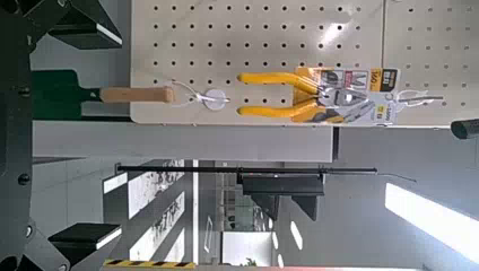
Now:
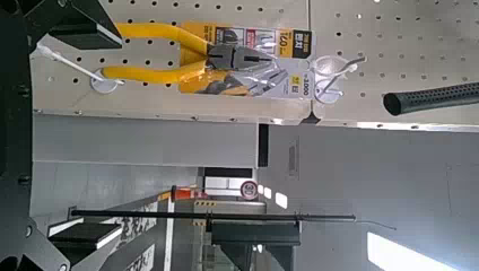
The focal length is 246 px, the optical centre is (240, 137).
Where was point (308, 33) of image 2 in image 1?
[395, 71]
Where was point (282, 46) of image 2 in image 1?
[373, 83]
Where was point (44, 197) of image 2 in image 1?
[96, 156]
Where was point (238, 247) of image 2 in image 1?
[267, 198]
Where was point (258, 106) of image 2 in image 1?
hidden
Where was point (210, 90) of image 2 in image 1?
[315, 120]
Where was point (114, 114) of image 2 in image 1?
[220, 124]
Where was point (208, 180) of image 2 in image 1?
hidden
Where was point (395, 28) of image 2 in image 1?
[464, 39]
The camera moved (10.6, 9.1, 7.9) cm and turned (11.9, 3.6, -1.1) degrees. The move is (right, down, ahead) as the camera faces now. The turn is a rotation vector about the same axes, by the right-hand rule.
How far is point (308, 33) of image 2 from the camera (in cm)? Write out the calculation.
Match in image 1: (395, 71)
Lens distortion: small
With the camera's turn undone = (395, 71) rotated by (-11.9, -3.6, 1.1) degrees = (371, 128)
Parallax in y = 128 − 33 = 95 px
Pixels from centre = 128 − 137 = -9 px
Depth = (focal length × move down − pixels from centre × move ahead) / parallax = (246 × 9.1 − (-9) × 7.9) / 95 = (2238.6 − (-71.1)) / 95 = 2309.7 / 95 = 24.3 cm
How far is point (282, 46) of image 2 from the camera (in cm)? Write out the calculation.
Match in image 1: (373, 83)
Lens distortion: small
With the camera's turn undone = (373, 83) rotated by (-11.9, -3.6, 1.1) degrees = (351, 138)
Parallax in y = 138 − 46 = 92 px
Pixels from centre = 138 − 137 = 1 px
Depth = (focal length × move down − pixels from centre × move ahead) / parallax = (246 × 9.1 − 1 × 7.9) / 92 = (2238.6 − 7.9) / 92 = 2230.7 / 92 = 24.2 cm
